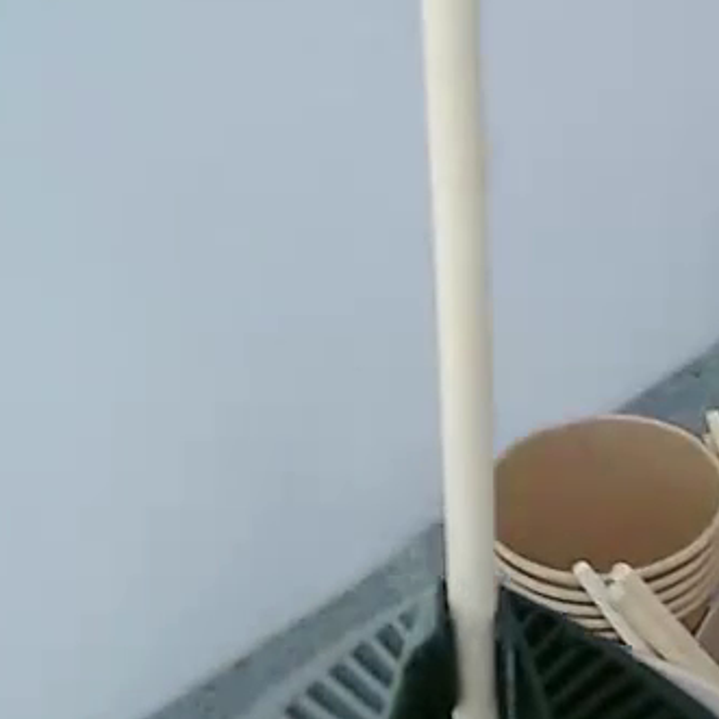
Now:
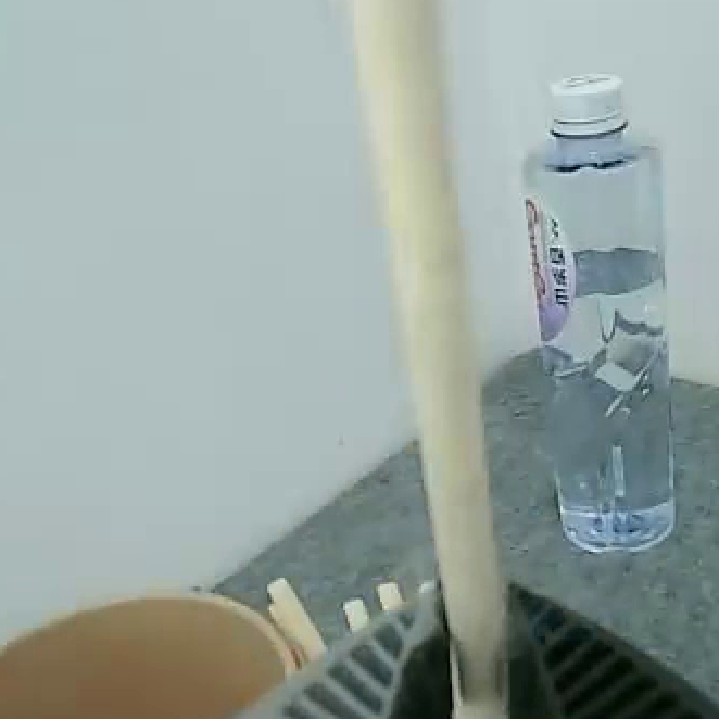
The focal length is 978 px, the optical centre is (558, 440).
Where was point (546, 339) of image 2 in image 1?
out of view
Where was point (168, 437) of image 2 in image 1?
[539, 322]
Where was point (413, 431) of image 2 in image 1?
out of view
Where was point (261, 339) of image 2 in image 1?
[613, 244]
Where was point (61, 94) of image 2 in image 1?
[492, 35]
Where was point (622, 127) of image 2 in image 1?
out of view
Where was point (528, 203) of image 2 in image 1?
out of view
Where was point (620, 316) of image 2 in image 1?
out of view
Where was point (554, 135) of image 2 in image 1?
out of view
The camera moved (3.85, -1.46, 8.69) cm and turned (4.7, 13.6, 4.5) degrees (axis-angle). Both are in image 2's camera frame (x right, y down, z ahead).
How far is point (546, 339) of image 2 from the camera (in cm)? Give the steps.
In image 1: out of view, so can't triangulate
Estimated depth ~ 47.2 cm
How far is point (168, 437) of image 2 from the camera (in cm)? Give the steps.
In image 1: (539, 322)
Lens distortion: small
Without the rotation = (539, 322) rotated by (-4.7, -13.6, -4.5) degrees = (296, 412)
Parallax in x = 296 - 168 = 128 px
Pixels from centre = 296 - 558 = -262 px
Depth = (focal length * move right - pixels from centre * move ahead) / parallax = (978 * 3.85 - (-262) * 8.69) / 128 = (3765.3 - (-2276.78)) / 128 = 6042.08 / 128 = 47.2 cm
